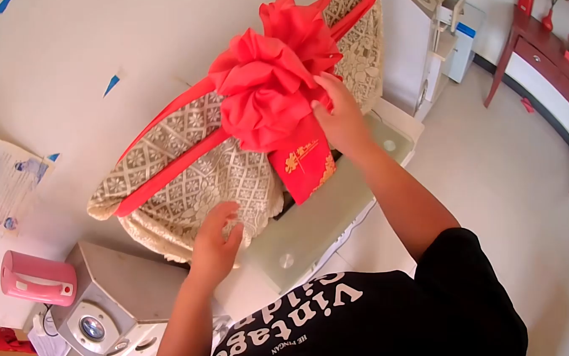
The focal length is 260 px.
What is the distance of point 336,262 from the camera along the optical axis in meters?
1.297

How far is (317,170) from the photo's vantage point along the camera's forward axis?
3.008ft

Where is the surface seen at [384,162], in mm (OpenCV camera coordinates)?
(147, -26, 361)

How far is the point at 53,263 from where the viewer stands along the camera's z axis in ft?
1.542

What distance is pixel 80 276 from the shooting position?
520 mm

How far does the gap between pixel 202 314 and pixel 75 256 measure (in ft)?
1.761

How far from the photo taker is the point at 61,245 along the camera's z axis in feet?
1.892

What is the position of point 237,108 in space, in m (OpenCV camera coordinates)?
(-0.079, -0.123, 0.436)

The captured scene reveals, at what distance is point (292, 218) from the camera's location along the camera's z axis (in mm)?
962

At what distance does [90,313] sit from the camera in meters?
0.486

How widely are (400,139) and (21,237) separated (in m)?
1.440

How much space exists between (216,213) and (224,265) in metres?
0.077

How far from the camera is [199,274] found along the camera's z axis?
332 millimetres

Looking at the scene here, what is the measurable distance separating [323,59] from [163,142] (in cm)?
36.5

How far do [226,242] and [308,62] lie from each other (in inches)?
14.63

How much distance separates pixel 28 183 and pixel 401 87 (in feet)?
5.493

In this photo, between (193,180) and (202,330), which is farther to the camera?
(193,180)

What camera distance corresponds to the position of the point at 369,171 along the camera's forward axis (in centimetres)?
36.8

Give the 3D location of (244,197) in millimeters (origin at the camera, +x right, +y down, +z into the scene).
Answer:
(-121, 59, 782)
